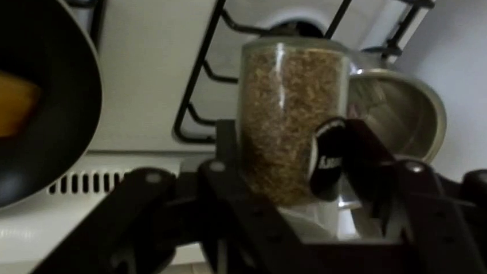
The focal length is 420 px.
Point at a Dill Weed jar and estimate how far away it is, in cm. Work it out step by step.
Position in the image: (295, 67)
Endpoints: (284, 205), (297, 36)
Size in pixels = sqrt((297 - 284)^2 + (205 - 36)^2) = 169 px
Actual size ≈ 6.0 cm
Distance = focal length * actual size / size in pixels = 420 * 6.0 / 169 = 14.9 cm
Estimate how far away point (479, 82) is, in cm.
47.9
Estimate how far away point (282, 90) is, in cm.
14.8
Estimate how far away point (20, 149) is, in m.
0.378
